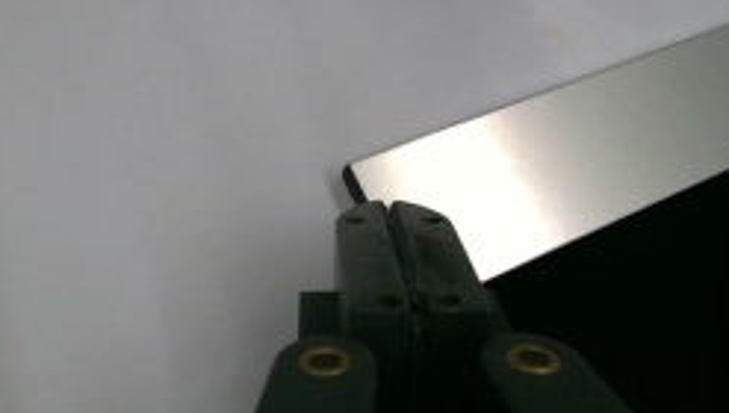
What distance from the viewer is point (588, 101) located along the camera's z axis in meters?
0.134

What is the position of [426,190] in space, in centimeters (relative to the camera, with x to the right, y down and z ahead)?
(1.0, -0.3, 10.2)

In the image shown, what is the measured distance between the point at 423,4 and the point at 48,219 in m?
0.084

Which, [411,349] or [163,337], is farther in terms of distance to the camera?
[163,337]

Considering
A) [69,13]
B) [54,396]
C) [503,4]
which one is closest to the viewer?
[54,396]

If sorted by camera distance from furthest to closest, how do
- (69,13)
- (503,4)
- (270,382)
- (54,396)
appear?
(503,4) > (69,13) > (54,396) > (270,382)

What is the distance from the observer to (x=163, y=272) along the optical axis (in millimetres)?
106

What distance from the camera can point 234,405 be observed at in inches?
3.99

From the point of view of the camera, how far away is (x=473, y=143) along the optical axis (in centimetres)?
11.5

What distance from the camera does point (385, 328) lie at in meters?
0.074

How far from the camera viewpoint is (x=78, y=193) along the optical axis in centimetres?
10.8

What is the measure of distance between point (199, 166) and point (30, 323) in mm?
38

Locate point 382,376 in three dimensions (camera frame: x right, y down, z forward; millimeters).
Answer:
(2, 20, 75)

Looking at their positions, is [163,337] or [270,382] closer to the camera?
[270,382]

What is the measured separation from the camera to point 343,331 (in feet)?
0.257

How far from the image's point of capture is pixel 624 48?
14.2cm

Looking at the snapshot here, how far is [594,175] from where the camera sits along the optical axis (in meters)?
0.110

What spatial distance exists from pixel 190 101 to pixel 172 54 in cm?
1.1

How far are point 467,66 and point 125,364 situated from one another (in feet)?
0.281

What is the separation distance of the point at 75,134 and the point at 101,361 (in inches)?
1.59

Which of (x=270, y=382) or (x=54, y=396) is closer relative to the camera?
(x=270, y=382)

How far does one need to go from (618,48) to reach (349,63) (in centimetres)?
6.0

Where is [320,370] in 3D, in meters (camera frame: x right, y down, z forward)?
(-0.005, 0.017, 0.068)
